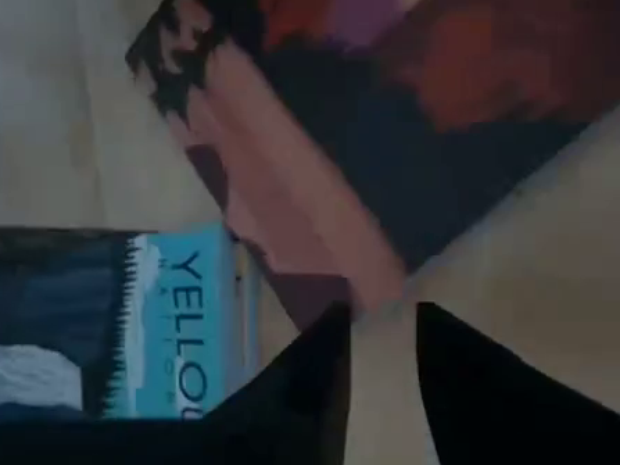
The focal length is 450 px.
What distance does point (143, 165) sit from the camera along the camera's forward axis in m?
0.213

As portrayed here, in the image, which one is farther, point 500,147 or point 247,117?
point 247,117

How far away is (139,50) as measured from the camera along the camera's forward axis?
0.206 metres

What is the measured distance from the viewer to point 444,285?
0.481 ft

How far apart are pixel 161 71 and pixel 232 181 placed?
6.5 cm

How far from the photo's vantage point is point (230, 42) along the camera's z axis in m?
0.173

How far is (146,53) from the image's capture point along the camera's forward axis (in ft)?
0.665

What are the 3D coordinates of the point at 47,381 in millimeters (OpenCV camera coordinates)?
(-126, 72, 224)

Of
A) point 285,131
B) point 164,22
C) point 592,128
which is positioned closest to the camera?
point 592,128

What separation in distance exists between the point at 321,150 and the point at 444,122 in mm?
41

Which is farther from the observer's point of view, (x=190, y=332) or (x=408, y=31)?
(x=190, y=332)

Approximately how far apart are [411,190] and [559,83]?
50 millimetres

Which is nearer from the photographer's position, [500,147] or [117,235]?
[500,147]

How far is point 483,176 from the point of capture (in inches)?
5.01

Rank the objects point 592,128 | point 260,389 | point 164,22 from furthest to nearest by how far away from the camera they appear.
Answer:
point 164,22 > point 592,128 > point 260,389

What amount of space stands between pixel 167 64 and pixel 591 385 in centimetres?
19.6

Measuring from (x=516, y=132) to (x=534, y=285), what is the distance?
4.7 centimetres

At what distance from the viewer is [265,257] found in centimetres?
16.3

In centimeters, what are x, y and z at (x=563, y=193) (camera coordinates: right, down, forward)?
(7.5, -1.2, 12.8)

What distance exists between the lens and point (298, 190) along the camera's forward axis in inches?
6.11

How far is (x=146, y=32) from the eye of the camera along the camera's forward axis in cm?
20.3

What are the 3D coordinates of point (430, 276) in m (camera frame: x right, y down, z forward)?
(0.041, 0.015, 0.149)
